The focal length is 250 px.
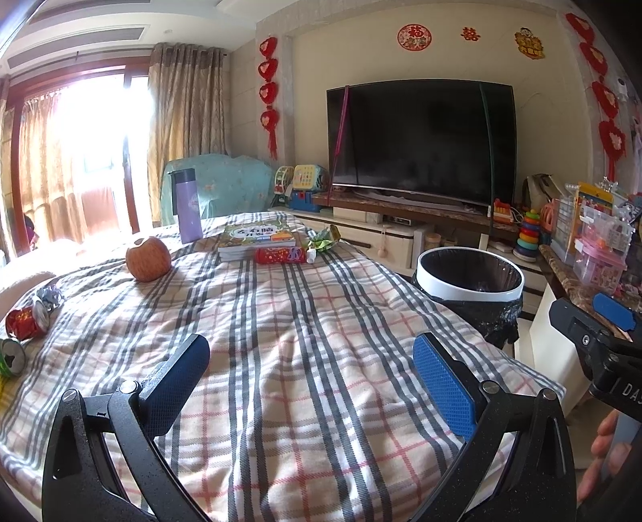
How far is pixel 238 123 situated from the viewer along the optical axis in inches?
92.86

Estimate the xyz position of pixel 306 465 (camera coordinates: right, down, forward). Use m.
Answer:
(-0.002, 0.135, 0.127)

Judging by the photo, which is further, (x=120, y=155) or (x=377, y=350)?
(x=120, y=155)

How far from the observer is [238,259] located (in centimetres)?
46.9

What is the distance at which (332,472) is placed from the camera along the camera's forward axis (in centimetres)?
12.2

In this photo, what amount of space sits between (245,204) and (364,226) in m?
0.936

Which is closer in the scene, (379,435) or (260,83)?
(379,435)

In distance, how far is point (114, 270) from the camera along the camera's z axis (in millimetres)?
414

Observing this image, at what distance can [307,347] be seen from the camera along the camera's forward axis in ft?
0.798

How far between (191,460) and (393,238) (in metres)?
1.297

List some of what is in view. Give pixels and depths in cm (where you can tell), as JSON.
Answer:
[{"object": "red can", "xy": [27, 321]}, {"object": "green can", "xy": [11, 357]}, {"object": "red packet", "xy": [281, 254], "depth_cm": 44.0}, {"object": "checked blanket", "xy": [288, 321], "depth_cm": 28.8}, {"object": "crumpled silvery wrapper", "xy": [51, 296]}, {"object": "green wrapper", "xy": [324, 241], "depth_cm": 48.1}]

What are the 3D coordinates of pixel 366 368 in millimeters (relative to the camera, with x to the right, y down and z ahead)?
(55, 99, 218)

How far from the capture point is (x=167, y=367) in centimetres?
7.2

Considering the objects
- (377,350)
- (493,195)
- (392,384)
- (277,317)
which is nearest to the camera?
(392,384)

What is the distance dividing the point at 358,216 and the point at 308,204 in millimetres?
419

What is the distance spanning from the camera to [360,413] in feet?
0.554

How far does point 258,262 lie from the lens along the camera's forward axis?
451 millimetres

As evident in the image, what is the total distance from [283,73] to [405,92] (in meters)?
1.172
